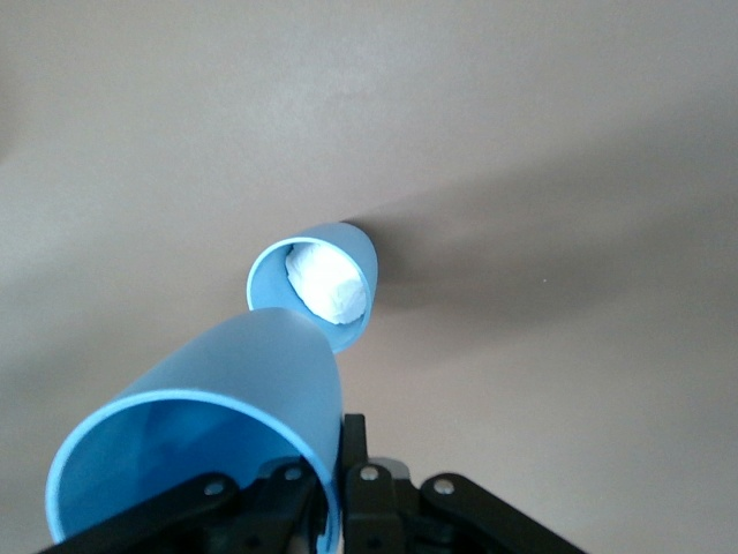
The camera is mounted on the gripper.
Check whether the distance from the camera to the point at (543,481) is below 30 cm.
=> No
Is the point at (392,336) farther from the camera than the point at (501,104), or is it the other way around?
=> The point at (392,336)
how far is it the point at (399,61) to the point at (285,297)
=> 19.1 cm
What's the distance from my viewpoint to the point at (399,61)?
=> 32.1 cm
